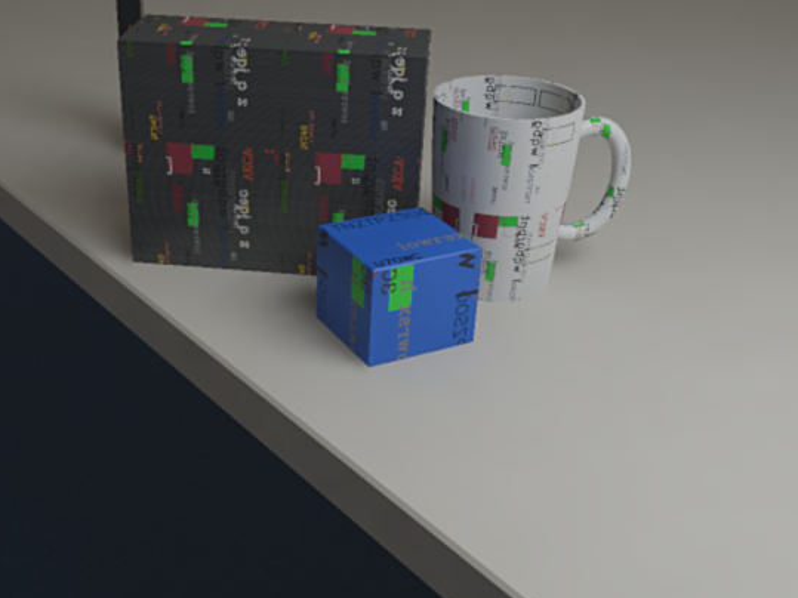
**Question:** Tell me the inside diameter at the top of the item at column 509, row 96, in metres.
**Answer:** Roughly 0.07 m

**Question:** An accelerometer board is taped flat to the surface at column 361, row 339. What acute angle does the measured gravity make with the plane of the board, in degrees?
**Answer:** Roughly 0 deg

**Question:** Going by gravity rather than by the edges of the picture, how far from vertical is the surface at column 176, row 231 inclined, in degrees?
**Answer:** Roughly 0 deg

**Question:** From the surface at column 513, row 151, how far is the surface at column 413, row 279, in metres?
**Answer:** Roughly 0.09 m

